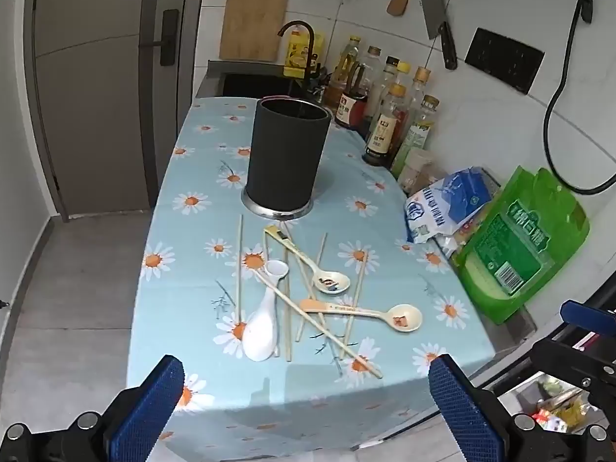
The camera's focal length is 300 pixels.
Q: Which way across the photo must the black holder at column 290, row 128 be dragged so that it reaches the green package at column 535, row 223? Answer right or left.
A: right
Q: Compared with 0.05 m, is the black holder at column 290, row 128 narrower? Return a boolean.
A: false
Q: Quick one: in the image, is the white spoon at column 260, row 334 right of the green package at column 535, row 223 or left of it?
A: left
